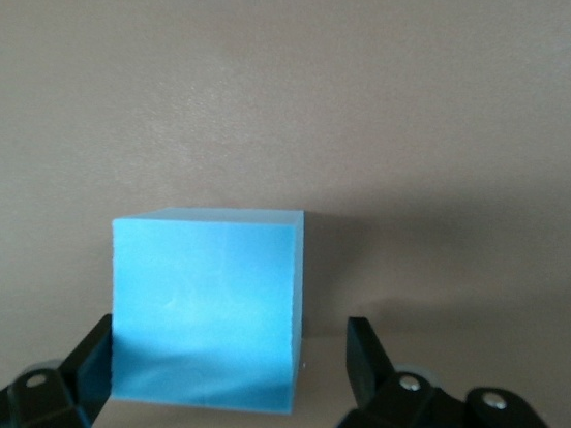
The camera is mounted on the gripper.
The sideways and vertical offset from the gripper's axis to the blue block near <209, 278> is 0.8 cm left and 3.2 cm up.
